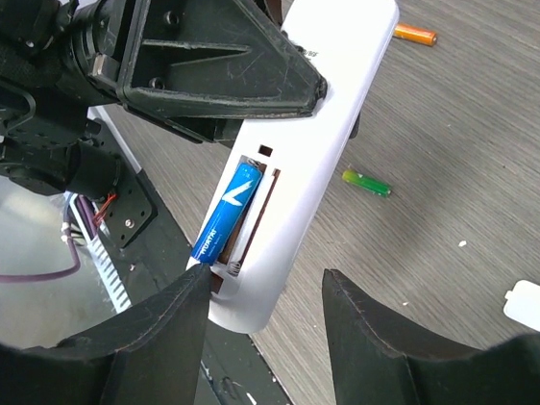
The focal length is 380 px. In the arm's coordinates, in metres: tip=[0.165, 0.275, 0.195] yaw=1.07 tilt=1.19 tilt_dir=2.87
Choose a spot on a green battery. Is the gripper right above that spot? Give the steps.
Green battery: at (353, 177)
Where the gripper would land: (265, 273)
Offset right in the picture ≈ -0.012 m (measured parallel to the ground, though from here the point appears right of the landing spot)
Offset up in the picture ≈ 0.103 m
Picture right, in the arm's axes = (cos(yaw), sin(yaw)) = (cos(1.07), sin(1.07)) = (0.480, 0.877)
Picture up, in the arm's axes = (-sin(yaw), cos(yaw)) = (-0.877, 0.480)
Move = offset right × picture right + offset up × picture up = -0.012 × (0.480, 0.877) + 0.103 × (-0.877, 0.480) = (-0.096, 0.039) m
New position = tip + move = (0.165, 0.275) + (-0.096, 0.039) = (0.069, 0.314) m
Length of the move = √((-0.096)² + 0.039²) = 0.104 m
Lined up (within 0.02 m)? 0.104 ≥ 0.02, so no
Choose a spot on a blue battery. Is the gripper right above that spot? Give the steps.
Blue battery: at (231, 206)
Where the gripper would land: (265, 273)
Offset right in the picture ≈ -0.006 m
Offset up in the picture ≈ 0.024 m
Picture right, in the arm's axes = (cos(yaw), sin(yaw)) = (cos(1.07), sin(1.07)) = (0.480, 0.877)
Picture up, in the arm's axes = (-sin(yaw), cos(yaw)) = (-0.877, 0.480)
Move = offset right × picture right + offset up × picture up = -0.006 × (0.480, 0.877) + 0.024 × (-0.877, 0.480) = (-0.024, 0.006) m
New position = tip + move = (0.165, 0.275) + (-0.024, 0.006) = (0.141, 0.281) m
Length of the move = √((-0.024)² + 0.006²) = 0.025 m
Lined up (within 0.02 m)? 0.025 ≥ 0.02, so no
